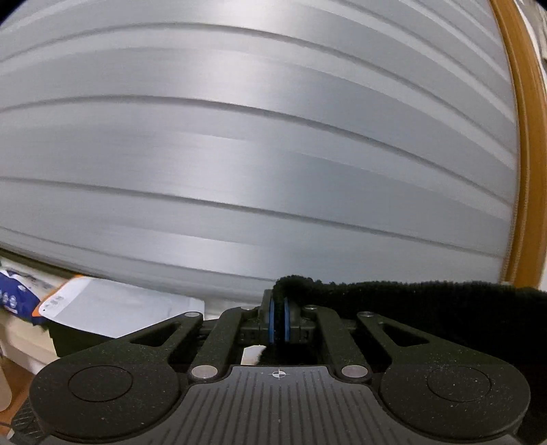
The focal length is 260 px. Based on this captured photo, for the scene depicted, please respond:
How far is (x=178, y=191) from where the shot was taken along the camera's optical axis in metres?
0.26

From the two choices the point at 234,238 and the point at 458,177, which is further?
the point at 458,177

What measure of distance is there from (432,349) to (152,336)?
0.299 ft

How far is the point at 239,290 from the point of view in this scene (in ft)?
0.97

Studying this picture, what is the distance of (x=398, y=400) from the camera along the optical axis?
45mm

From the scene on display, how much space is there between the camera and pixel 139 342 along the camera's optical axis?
71mm

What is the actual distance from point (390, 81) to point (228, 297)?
13.43 inches

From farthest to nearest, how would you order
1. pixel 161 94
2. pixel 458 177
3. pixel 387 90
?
pixel 458 177, pixel 387 90, pixel 161 94

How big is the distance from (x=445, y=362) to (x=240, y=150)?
25.6cm

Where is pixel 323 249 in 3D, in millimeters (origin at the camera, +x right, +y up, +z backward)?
(48, -22, -308)

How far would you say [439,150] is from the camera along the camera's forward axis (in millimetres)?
311

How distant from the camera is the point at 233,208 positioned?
276mm

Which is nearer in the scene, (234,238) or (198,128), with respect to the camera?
(198,128)

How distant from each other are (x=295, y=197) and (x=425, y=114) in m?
0.22

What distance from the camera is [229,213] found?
0.28 metres

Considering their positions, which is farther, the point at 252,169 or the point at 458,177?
the point at 458,177

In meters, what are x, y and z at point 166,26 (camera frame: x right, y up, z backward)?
(-0.132, 0.230, -0.198)

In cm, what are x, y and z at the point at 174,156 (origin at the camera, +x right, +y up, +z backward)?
(-11.5, 7.8, -24.6)

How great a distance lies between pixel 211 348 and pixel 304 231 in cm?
23.7

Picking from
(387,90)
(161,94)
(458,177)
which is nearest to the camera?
(161,94)

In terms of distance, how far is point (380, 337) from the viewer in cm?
7.3

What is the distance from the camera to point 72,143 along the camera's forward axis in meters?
0.21

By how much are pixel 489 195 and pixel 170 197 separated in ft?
1.68
